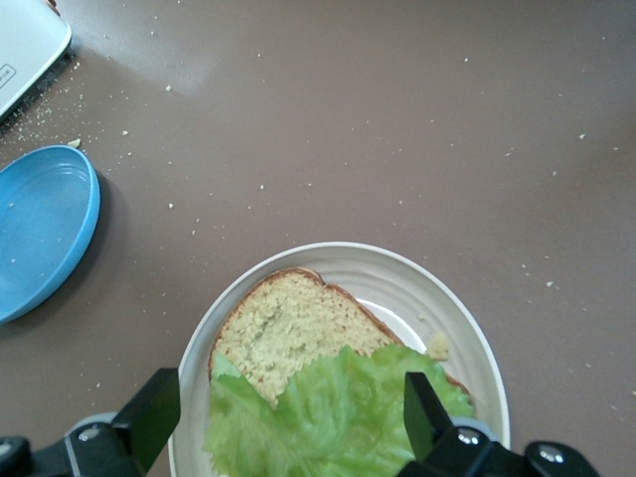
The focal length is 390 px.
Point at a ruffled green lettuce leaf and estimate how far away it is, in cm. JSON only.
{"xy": [336, 424], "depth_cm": 20.1}
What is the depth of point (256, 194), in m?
0.331
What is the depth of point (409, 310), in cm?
23.7
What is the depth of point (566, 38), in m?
0.297
